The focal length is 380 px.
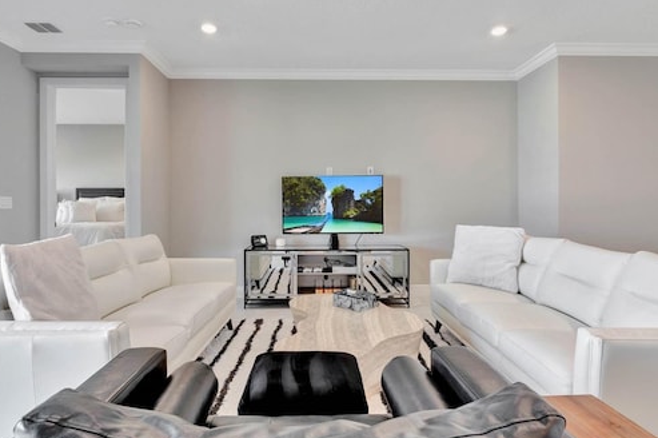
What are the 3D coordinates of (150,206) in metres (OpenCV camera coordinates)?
(-1.81, -0.13, 3.86)

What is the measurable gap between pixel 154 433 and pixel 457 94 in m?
4.61

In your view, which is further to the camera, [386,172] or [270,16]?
[386,172]

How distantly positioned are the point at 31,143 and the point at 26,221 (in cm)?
77

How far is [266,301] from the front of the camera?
4.04 metres

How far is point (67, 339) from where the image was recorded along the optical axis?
1.40m

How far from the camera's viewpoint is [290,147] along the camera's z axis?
173 inches

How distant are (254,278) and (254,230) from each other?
0.61 metres

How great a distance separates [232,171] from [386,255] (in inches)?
77.9

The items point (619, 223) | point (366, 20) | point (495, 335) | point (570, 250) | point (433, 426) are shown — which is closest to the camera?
point (433, 426)

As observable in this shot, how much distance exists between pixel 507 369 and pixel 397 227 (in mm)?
2496

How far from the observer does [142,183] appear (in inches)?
145

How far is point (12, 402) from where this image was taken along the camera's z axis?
1421 millimetres

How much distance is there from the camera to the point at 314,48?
12.0 ft

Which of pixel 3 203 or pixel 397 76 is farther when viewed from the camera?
pixel 397 76

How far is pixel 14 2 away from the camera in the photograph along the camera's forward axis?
2776mm

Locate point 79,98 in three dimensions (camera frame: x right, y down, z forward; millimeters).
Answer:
(-3456, -1675, 5202)

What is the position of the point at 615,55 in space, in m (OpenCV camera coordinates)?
(2.79, -1.59, 3.74)

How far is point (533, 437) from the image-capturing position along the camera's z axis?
50 centimetres

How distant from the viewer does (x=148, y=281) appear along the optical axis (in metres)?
2.84

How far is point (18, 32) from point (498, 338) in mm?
4502

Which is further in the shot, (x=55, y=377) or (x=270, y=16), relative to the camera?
(x=270, y=16)

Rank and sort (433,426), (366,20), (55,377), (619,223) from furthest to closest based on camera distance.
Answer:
(619,223), (366,20), (55,377), (433,426)
